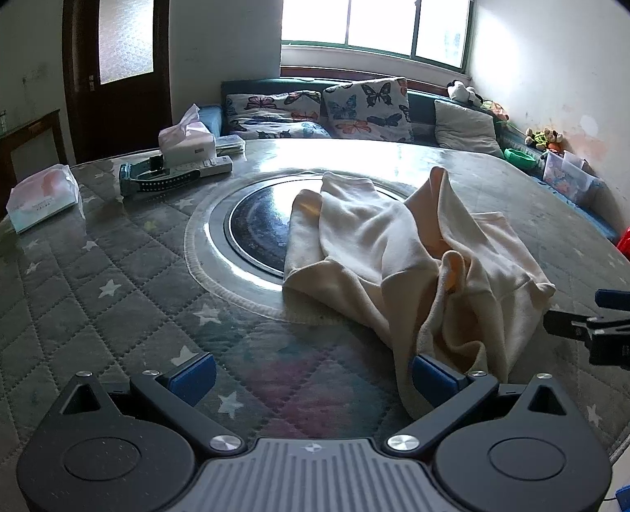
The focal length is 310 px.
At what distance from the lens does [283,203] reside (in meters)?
0.374

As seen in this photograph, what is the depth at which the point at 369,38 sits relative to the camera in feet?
7.735

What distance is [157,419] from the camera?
68 millimetres

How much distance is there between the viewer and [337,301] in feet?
0.716

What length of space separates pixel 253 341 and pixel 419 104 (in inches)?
91.95

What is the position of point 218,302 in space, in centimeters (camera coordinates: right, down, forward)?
(-7.5, 3.5, 22.6)

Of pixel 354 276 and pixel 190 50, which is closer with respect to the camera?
pixel 354 276

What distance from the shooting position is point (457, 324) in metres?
0.176

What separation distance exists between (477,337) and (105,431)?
7.62 inches

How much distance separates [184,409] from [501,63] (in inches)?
130.75

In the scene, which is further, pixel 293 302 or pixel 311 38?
pixel 311 38

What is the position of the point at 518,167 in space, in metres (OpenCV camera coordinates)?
(1.506, -0.691, 1.815)

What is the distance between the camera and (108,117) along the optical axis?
71.63 inches

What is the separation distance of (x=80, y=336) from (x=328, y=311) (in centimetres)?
20.6

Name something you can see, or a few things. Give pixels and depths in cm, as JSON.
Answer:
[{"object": "crumpled cream garment", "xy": [415, 260], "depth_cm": 18.2}, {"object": "table", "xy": [87, 280], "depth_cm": 23.7}]

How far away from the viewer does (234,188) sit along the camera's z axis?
0.407 metres

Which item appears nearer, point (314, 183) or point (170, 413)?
point (170, 413)

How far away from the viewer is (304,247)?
28.6 centimetres
